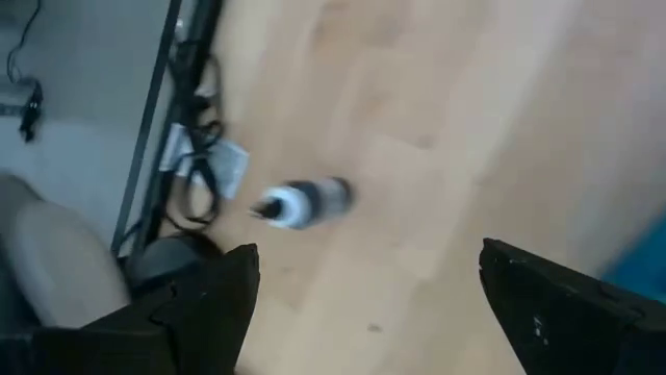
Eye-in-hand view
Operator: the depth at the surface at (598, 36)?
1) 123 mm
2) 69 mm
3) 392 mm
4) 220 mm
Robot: 4
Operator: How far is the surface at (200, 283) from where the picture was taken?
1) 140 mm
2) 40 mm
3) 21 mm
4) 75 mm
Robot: 4
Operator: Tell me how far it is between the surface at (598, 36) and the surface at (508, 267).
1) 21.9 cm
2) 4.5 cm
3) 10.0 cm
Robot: 1
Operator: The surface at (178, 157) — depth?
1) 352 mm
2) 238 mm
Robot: 1
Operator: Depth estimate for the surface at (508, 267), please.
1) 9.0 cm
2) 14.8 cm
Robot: 1
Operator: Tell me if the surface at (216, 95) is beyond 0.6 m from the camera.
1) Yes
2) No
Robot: 2
